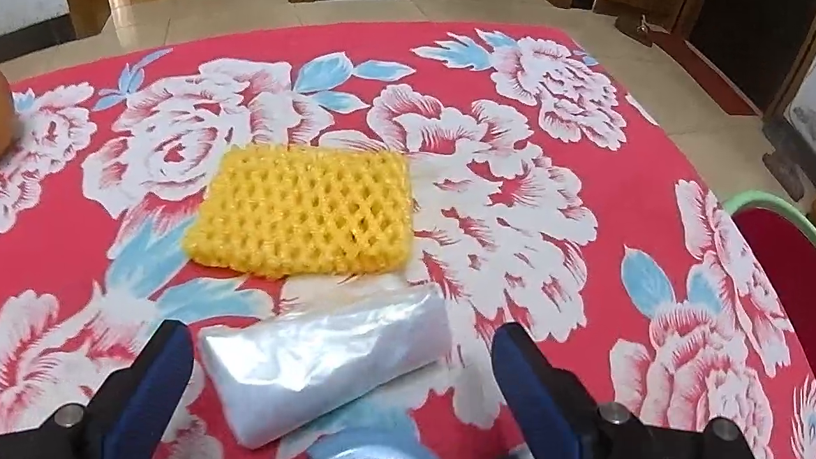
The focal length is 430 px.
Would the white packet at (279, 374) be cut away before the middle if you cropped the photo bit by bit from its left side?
yes
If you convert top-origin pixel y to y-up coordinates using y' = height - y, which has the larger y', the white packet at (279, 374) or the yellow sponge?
the yellow sponge
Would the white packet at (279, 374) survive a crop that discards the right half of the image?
yes
